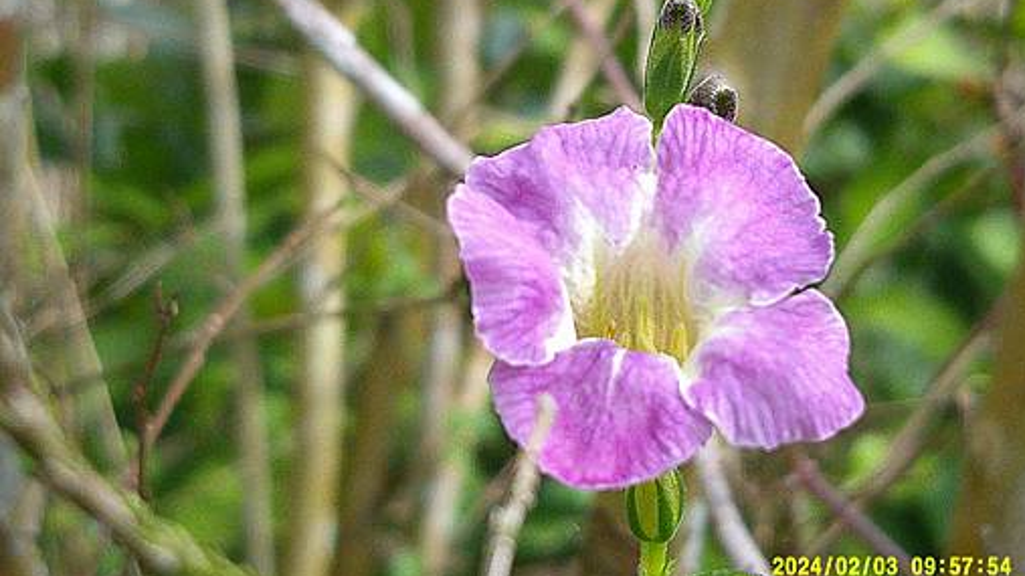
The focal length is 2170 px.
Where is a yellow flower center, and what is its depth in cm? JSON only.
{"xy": [641, 300], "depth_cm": 18.1}
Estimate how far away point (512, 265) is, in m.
0.17
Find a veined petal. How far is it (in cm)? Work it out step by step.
Pixel: (546, 227)
Opposite edges: (484, 342), (617, 110)
Size in pixels = √((617 − 484)² + (342 − 110)²) = 267 px
Actual size ≈ 2.1 cm
Depth = focal length × actual size ÷ size in pixels = 2170 × 2.1 ÷ 267 = 17.1 cm
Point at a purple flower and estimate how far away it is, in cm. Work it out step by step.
Pixel: (654, 296)
Opposite edges: (459, 186), (860, 413)
Size in pixels = √((860 − 459)² + (413 − 186)²) = 461 px
Actual size ≈ 3.7 cm
Depth = focal length × actual size ÷ size in pixels = 2170 × 3.7 ÷ 461 = 17.4 cm
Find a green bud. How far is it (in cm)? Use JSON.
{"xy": [672, 55], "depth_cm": 18.0}
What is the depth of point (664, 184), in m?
0.18
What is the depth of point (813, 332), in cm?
16.7
